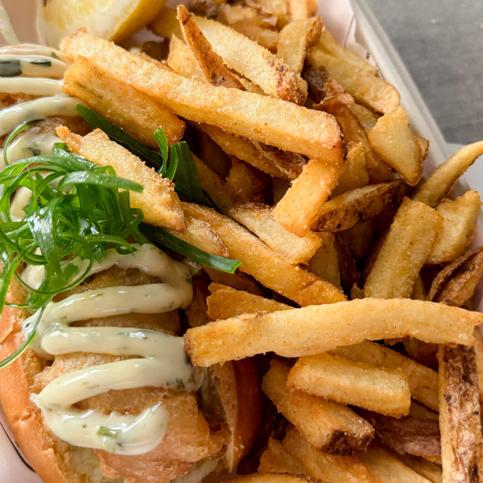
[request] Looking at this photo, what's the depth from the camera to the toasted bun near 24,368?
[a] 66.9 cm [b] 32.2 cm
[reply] b
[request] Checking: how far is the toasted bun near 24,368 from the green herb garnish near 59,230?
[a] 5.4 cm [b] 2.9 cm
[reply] a
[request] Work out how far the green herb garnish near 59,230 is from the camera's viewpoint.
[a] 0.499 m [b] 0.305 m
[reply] b
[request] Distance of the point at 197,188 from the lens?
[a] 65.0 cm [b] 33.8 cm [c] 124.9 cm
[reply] b
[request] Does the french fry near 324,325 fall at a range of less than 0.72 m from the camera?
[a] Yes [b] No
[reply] a
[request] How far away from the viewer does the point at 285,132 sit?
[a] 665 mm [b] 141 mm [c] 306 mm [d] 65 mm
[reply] c
